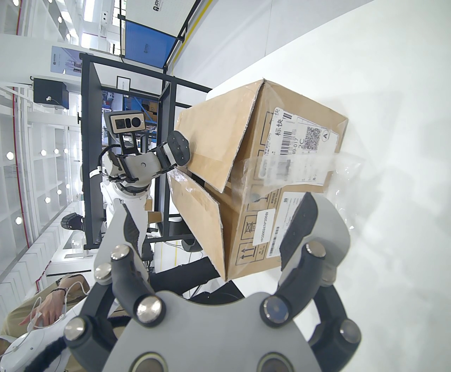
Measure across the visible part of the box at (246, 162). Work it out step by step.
Real span ≈ 23.9 cm
Endpoints: (205, 251), (282, 87)
Span in pixels = √((282 - 205)² + (251 - 87)²) = 181 px
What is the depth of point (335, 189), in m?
0.260
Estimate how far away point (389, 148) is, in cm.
20.1
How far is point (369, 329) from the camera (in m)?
0.210
